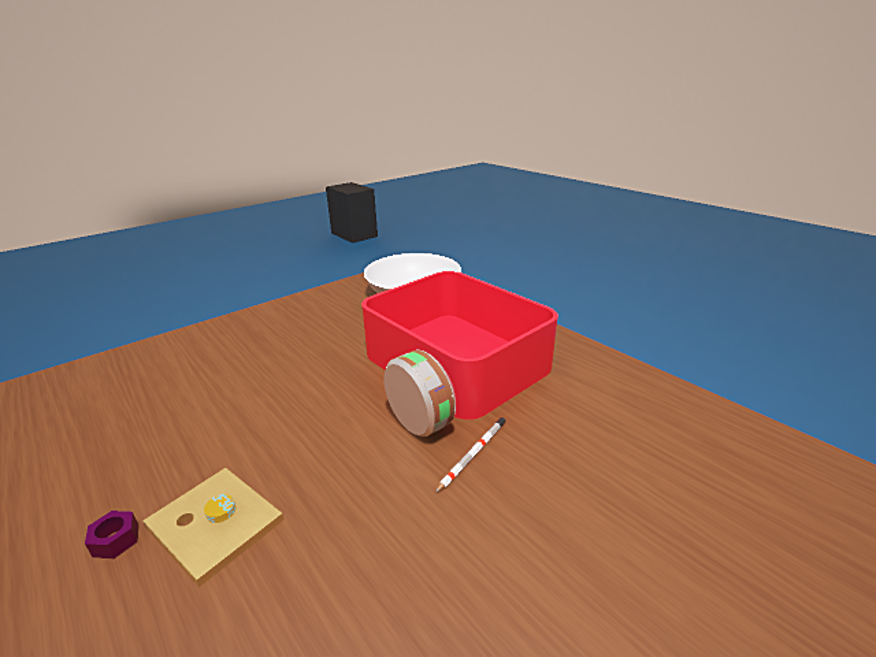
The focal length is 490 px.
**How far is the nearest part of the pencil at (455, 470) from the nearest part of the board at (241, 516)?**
133 millimetres

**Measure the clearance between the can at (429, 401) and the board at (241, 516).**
147 millimetres

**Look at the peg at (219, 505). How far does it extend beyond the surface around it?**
7 millimetres

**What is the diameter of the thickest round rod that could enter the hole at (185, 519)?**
14 millimetres

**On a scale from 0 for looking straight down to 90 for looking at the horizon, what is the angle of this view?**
61°

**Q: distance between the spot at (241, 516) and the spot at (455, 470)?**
189 millimetres

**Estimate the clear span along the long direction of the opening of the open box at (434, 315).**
195 millimetres

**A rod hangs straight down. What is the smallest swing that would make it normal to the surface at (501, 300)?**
89°

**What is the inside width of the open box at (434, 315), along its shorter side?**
155 millimetres

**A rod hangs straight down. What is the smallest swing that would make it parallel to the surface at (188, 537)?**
90°

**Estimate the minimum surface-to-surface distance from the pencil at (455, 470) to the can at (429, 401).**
32 millimetres

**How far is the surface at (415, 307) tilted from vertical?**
0°

